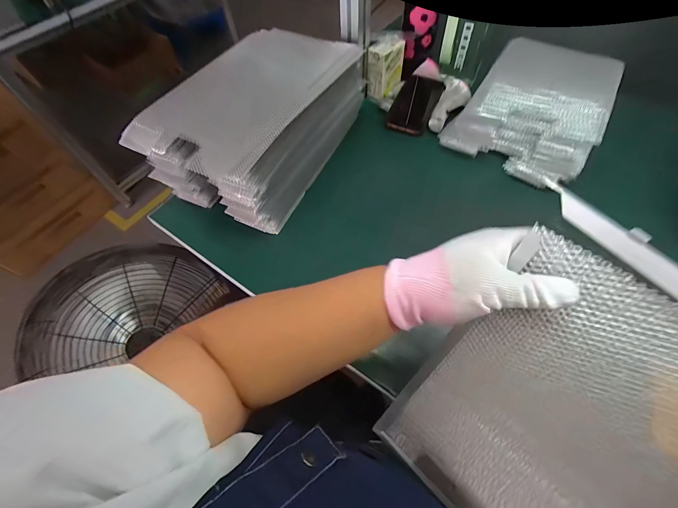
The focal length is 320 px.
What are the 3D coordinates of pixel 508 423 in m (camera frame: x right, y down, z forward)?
(0.155, 0.155, 0.289)

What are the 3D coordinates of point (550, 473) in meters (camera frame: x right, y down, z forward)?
(0.184, 0.192, 0.275)

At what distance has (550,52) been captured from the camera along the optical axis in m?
0.633

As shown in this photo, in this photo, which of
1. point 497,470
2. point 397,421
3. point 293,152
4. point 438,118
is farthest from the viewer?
point 438,118

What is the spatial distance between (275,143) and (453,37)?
1.449ft

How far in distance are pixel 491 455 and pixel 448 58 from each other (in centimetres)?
68.9

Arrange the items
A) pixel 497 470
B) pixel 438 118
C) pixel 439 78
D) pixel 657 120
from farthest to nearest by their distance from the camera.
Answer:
pixel 657 120
pixel 439 78
pixel 438 118
pixel 497 470

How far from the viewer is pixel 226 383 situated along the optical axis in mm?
274

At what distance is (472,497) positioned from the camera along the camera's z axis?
0.342 metres

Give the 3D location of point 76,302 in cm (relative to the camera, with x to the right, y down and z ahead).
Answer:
(-55.1, 10.2, 66.2)

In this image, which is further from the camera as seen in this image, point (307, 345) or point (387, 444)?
point (387, 444)

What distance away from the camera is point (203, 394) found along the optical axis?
0.264 meters

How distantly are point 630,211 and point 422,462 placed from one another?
1015 millimetres

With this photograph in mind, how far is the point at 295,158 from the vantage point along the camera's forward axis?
501mm

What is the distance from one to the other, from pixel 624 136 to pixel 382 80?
788mm

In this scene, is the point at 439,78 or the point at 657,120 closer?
the point at 439,78

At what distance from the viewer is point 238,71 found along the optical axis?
0.560 m

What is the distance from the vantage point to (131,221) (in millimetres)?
1496

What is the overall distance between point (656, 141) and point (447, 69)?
2.312 feet

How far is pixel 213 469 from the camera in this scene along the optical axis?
20.5cm

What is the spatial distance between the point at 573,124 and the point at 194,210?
64.9cm

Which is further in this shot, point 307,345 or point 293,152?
point 293,152

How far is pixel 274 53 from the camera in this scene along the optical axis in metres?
0.599
